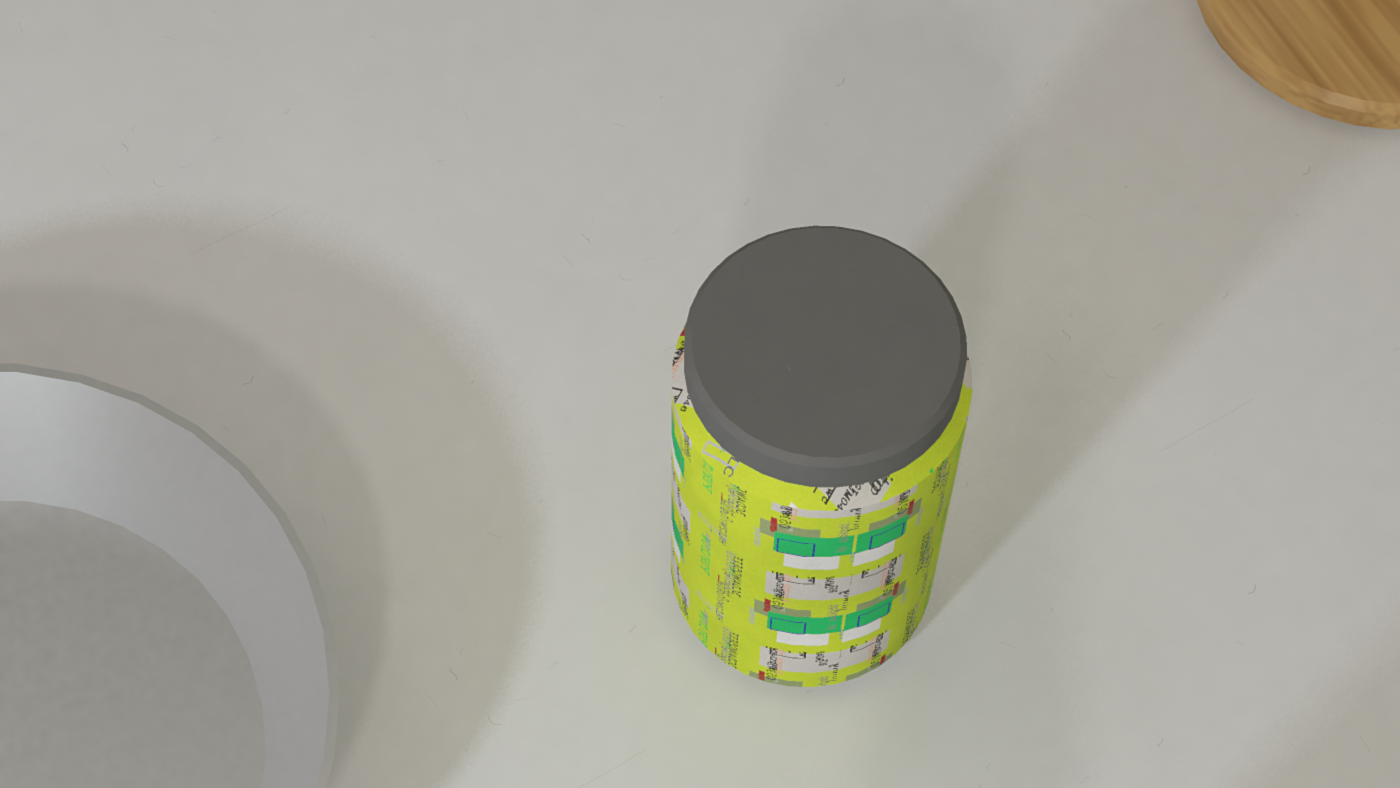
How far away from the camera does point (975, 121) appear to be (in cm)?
87.4

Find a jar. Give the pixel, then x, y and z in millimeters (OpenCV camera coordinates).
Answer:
(814, 452), at (30, 15, 643)

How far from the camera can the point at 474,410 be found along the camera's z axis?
813mm

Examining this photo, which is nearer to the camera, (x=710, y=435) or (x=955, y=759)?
(x=710, y=435)

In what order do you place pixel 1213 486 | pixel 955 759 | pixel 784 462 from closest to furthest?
pixel 784 462
pixel 955 759
pixel 1213 486

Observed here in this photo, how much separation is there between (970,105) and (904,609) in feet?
0.728

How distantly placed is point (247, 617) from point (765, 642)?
0.530 ft

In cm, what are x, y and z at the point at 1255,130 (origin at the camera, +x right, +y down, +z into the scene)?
(19.7, -9.3, 87.4)

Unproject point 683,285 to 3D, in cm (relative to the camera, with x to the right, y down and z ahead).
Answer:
(-0.6, -3.7, 83.9)

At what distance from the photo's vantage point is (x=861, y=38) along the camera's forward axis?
89.3 centimetres

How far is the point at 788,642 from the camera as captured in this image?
731 mm

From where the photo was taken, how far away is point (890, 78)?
88.4 centimetres

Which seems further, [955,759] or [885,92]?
[885,92]

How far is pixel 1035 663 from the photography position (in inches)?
30.31

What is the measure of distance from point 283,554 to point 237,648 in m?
0.043

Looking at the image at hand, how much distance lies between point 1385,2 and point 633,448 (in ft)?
1.054

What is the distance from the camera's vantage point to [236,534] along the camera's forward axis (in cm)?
75.8

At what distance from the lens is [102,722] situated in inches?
29.61
